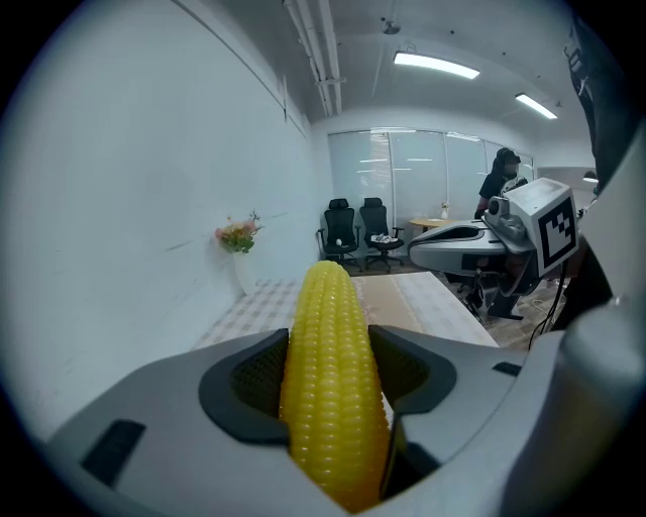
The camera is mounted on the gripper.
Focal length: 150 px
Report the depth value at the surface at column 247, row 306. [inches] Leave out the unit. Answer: 23
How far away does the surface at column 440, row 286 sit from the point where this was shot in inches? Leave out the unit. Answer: 20
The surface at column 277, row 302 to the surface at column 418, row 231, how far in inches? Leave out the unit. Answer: 107
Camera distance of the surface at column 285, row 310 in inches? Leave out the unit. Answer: 21
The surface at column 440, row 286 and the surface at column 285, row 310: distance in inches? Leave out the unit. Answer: 24
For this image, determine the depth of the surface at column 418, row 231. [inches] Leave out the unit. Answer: 96
